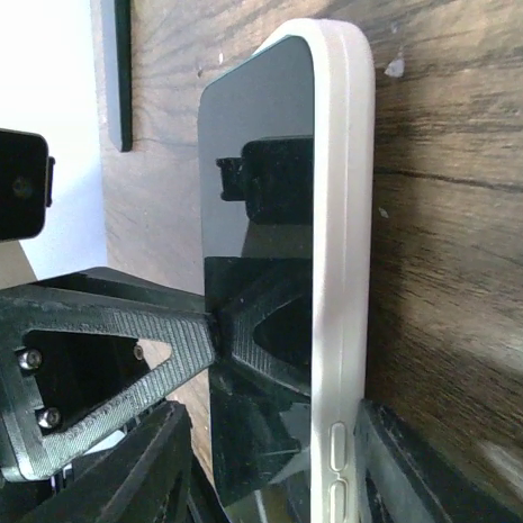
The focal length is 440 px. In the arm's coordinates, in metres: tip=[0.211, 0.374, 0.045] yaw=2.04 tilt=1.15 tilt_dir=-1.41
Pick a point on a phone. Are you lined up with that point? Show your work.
Phone: pixel (286, 123)
Spot straight below the gripper: (300, 421)
Error right in the picture ≈ -0.005 m
Error up in the picture ≈ 0.065 m
Picture right, in the arm's axes = (cos(yaw), sin(yaw)) = (cos(2.04), sin(2.04)) = (-0.452, 0.892)
Picture up, in the arm's axes = (-sin(yaw), cos(yaw)) = (-0.892, -0.452)
Move = error right * picture right + error up * picture up = -0.005 * (-0.452, 0.892) + 0.065 * (-0.892, -0.452) = (-0.056, -0.034) m
Target = tip + move = (0.211, 0.374) + (-0.056, -0.034) = (0.155, 0.340) m
Length of the move = sqrt((-0.056)^2 + (-0.034)^2) = 0.066 m
Lined up (within 0.02 m)? 0.066 >= 0.02, so no
